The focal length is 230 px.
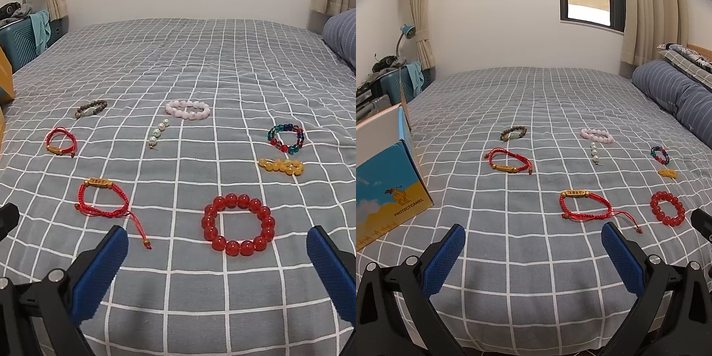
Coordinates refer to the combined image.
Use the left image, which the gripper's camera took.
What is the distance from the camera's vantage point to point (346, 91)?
1.554ft

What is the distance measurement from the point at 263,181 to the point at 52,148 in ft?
1.05

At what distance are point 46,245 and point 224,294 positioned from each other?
0.625 feet

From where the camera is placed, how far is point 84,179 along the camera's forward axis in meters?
0.28

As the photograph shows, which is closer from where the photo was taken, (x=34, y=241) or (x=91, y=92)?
(x=34, y=241)

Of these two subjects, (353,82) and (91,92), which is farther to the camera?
(353,82)

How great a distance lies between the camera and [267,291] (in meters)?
0.17

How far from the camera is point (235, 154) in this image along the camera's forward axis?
0.956 feet

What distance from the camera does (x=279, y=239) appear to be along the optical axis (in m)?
0.20

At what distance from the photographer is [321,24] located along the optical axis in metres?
0.83

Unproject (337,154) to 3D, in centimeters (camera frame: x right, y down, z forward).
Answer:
(23.8, -3.3, 27.8)

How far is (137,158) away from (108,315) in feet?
0.65

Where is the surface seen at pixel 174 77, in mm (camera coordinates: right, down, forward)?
(-17, -254, 532)

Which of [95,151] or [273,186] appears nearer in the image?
[273,186]

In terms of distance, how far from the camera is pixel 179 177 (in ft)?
0.89

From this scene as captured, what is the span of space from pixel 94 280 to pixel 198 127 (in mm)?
289

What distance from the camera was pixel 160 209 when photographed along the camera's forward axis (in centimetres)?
24.2
